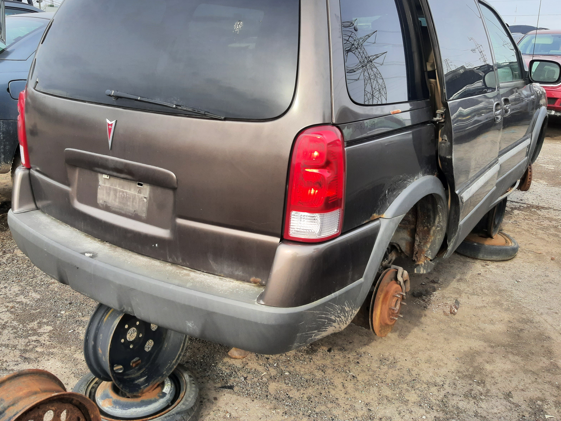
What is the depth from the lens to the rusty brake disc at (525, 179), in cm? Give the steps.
Edge pixels: (531, 164), (522, 191)
True span parallel to the image plane ≈ 24.7 cm
Apparent span = √((531 − 522)² + (191 − 164)²) = 28 px
Focal length ≈ 530 px
Depth = focal length × true span / apparent span = 530 × 24.7 / 28 = 467.5 cm
